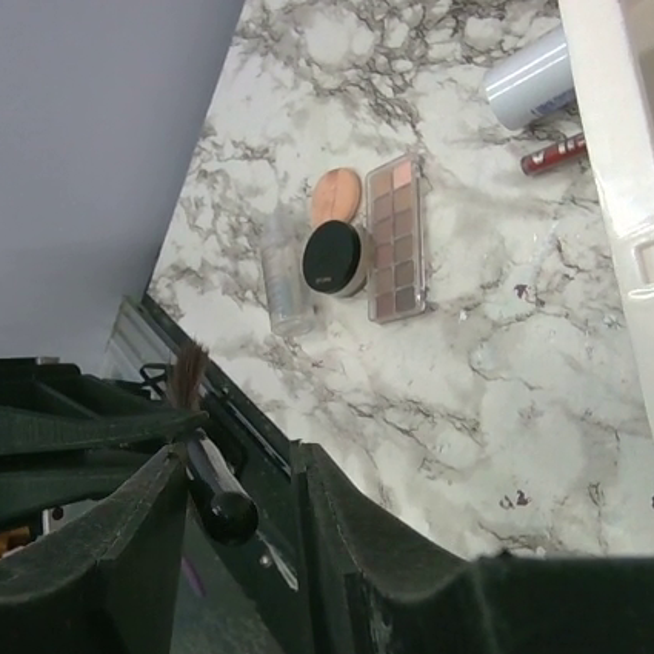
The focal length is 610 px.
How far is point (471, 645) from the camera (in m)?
0.03
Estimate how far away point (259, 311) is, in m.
0.63
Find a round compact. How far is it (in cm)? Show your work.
Location: (334, 257)
Opposite edges: (329, 294), (343, 221)
Apparent size = sqrt((343 - 329)^2 + (294 - 221)^2) = 74 px
True size ≈ 6.1 cm
Distance from the camera = focal length * true size / apparent size = 610 * 6.1 / 74 = 50.3 cm
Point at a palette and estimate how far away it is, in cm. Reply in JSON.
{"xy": [397, 239], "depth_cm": 48.0}
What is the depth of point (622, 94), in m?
0.14
